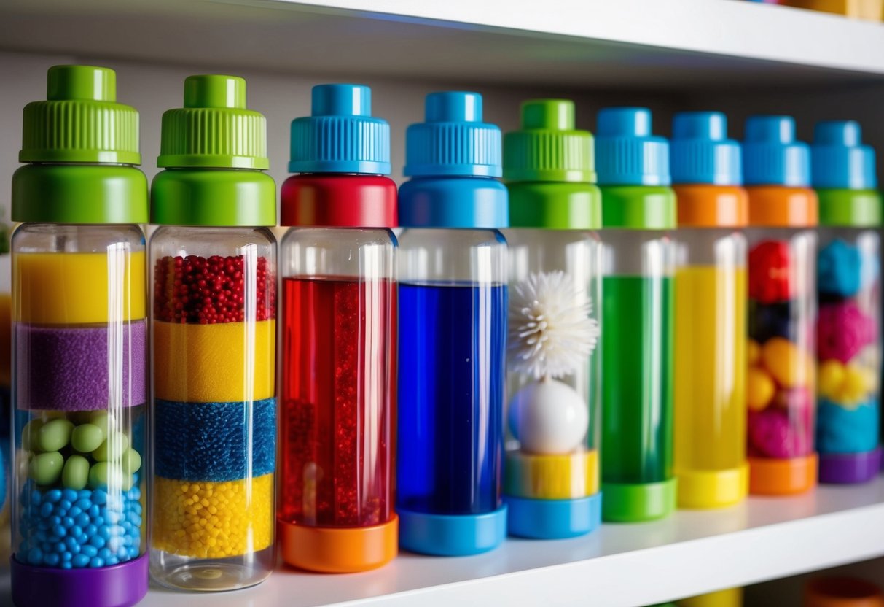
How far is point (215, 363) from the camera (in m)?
0.560
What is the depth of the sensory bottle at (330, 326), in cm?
60.3
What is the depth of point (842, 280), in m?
0.827
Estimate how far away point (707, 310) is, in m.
0.768
